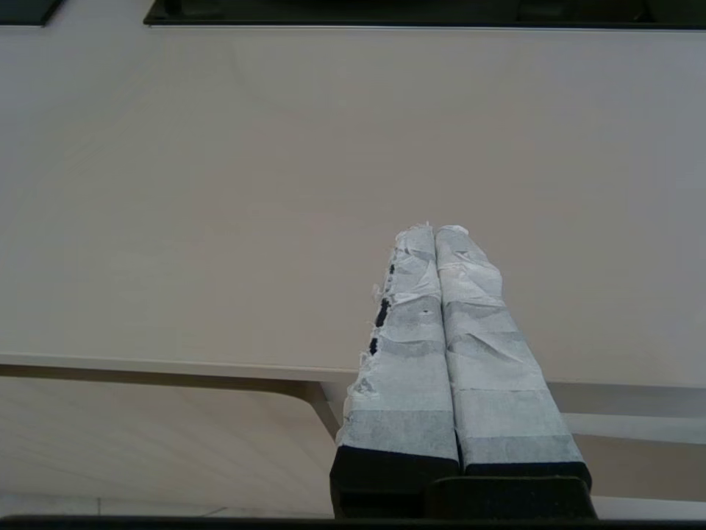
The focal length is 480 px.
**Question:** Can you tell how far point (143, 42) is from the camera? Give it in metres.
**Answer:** Somewhere near 0.395 metres.

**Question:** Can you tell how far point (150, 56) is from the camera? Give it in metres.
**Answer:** Somewhere near 0.385 metres.

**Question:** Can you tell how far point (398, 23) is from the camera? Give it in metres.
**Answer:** Somewhere near 0.379 metres.

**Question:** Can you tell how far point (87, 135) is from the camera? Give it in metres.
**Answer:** Somewhere near 0.341 metres.

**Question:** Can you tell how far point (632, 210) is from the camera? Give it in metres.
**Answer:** Somewhere near 0.264 metres.

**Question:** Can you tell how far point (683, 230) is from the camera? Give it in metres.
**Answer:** Somewhere near 0.253 metres.

